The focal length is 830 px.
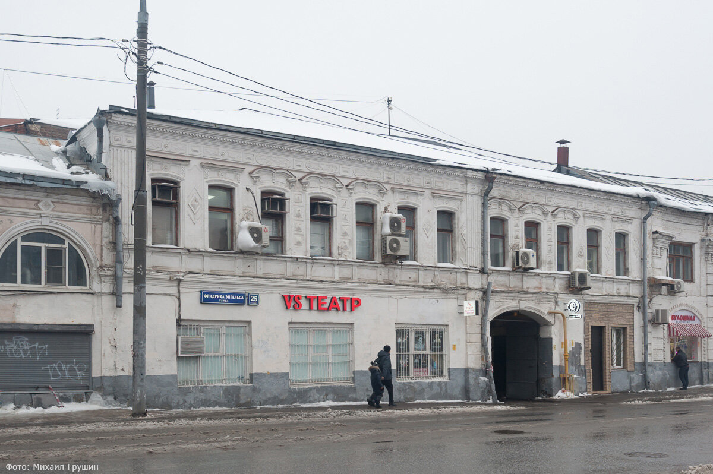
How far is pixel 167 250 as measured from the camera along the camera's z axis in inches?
790

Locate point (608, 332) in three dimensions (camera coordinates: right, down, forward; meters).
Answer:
(8.88, 3.39, 29.42)

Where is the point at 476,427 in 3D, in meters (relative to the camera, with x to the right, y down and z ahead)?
(2.27, 3.60, 15.72)

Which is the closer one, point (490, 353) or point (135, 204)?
point (135, 204)

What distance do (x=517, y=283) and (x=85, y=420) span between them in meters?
15.1

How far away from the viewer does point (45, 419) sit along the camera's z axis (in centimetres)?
1645

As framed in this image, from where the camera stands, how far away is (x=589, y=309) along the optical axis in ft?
95.0

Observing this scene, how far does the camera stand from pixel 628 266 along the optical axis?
3042cm

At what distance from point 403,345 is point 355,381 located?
2.02 m

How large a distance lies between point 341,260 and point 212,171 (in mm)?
4410

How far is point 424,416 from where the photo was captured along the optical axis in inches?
748

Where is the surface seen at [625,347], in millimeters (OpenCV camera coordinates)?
(9663, 3983, 29953)

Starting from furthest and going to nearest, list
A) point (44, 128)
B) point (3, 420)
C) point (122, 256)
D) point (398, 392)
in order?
point (44, 128) → point (398, 392) → point (122, 256) → point (3, 420)

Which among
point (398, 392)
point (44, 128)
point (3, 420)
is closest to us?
point (3, 420)

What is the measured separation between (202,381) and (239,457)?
366 inches

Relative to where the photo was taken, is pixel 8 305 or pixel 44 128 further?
pixel 44 128

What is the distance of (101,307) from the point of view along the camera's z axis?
62.3ft

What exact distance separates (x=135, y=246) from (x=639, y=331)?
20178 mm

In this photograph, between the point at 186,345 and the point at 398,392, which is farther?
the point at 398,392

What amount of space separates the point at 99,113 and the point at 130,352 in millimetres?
5659

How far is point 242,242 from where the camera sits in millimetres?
20938

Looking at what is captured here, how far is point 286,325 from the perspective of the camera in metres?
21.9

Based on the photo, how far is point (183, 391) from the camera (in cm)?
1994
